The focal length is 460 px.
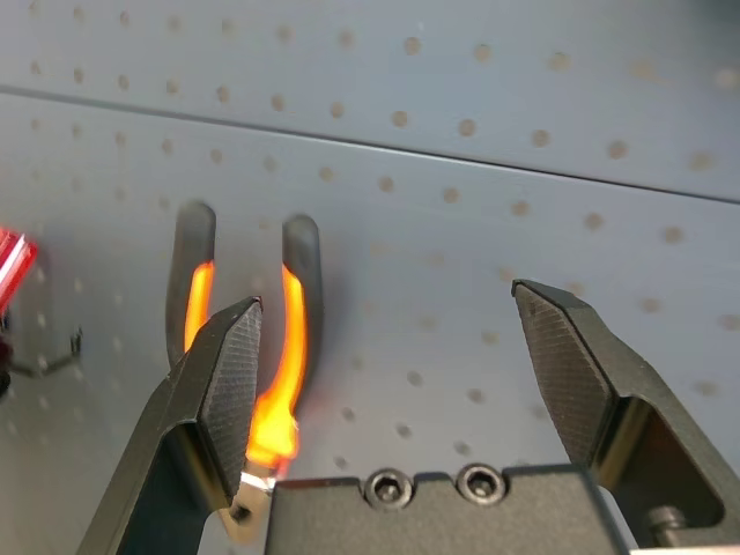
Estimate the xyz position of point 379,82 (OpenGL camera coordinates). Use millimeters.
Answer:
(7, 85, -199)

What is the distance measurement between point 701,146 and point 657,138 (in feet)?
0.05

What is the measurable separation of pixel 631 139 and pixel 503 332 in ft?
0.30

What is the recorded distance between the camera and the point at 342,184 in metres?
0.21

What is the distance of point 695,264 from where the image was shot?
17.1 centimetres

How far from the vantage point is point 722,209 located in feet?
0.54

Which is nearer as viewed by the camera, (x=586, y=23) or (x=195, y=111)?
(x=586, y=23)

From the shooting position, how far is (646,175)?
0.562 ft

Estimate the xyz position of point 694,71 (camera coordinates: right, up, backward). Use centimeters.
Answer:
(11.8, 7.3, -16.1)

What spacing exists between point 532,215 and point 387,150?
6.9 centimetres

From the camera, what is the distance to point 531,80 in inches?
7.04

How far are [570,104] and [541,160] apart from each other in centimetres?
2.3

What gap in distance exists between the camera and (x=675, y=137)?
16.6 centimetres

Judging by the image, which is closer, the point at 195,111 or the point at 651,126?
the point at 651,126

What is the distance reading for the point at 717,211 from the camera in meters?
0.17

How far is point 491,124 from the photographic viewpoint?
18.7 cm
